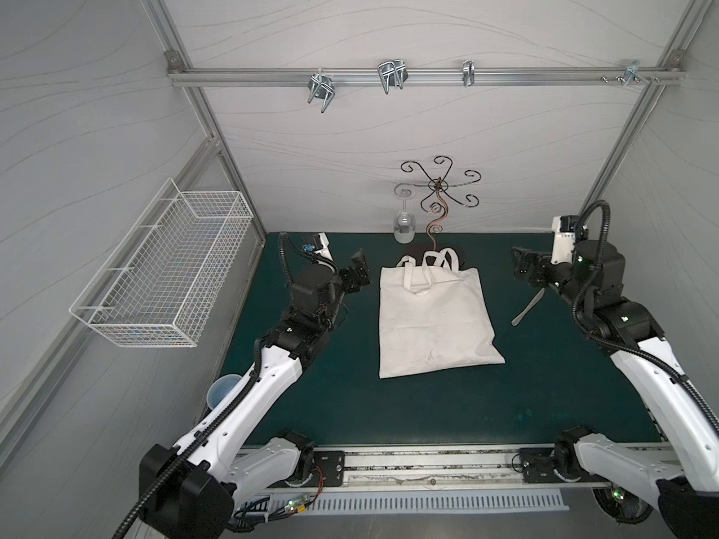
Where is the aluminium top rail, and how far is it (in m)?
(177, 75), 0.781 m
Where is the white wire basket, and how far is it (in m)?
(162, 285), 0.697 m
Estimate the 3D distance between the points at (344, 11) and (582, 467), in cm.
108.4
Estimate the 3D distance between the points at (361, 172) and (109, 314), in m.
0.75
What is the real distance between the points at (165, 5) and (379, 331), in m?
0.93
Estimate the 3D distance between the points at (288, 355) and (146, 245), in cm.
42.4
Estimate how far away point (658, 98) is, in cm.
86.7
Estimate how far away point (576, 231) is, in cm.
57.5
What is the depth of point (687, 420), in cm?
41.1
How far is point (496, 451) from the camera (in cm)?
78.6
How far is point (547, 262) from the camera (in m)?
0.62
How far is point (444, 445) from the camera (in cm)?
79.2
